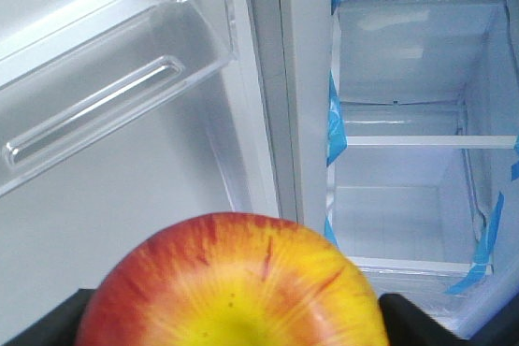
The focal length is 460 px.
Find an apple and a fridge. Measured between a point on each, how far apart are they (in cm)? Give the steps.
Apple: at (234, 332), depth ~ 8.9 cm
Fridge: at (107, 122), depth ~ 18.6 cm
Gap across the image ~ 7.8 cm
Depth gap = 18.6 - 8.9 = 9.7 cm
Distance = sqrt(gap across the image**2 + depth gap**2) = sqrt(7.8**2 + 9.7**2) = 12.4 cm
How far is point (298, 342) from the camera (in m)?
0.09
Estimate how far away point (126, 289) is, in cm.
9.2
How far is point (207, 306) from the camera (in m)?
0.09
